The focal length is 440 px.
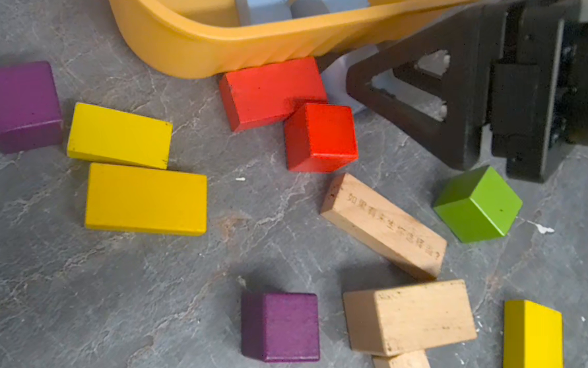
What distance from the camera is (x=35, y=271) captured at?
0.619ft

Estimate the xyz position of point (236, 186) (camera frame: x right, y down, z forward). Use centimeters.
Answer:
(-3.4, 0.1, 24.7)

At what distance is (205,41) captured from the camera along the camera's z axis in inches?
7.37

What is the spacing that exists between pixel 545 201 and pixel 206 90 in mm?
257

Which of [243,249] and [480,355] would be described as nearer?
[243,249]

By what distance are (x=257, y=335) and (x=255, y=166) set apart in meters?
0.088

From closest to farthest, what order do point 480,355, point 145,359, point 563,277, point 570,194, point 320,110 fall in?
1. point 145,359
2. point 320,110
3. point 480,355
4. point 563,277
5. point 570,194

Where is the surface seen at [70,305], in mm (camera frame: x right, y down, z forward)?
(-105, 54, 193)

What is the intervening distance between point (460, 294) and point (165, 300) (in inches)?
6.22

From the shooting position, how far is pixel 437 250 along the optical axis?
0.283m

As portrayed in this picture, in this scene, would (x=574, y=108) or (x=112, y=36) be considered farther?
(x=112, y=36)

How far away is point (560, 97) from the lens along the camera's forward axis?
0.200m

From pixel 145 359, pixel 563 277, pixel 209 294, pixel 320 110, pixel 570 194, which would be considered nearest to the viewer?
pixel 145 359

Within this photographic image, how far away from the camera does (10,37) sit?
20.4cm

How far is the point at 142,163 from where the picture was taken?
8.35 inches

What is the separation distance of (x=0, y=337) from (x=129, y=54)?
0.149m

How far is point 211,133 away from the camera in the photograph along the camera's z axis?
0.247 metres

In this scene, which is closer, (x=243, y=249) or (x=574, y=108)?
(x=574, y=108)

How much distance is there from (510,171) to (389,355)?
0.357 feet

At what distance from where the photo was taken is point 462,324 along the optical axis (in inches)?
10.23

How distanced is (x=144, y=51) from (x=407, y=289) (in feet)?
0.583

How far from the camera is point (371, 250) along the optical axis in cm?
27.9

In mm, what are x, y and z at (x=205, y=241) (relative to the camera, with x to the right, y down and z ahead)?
(-49, 29, 231)
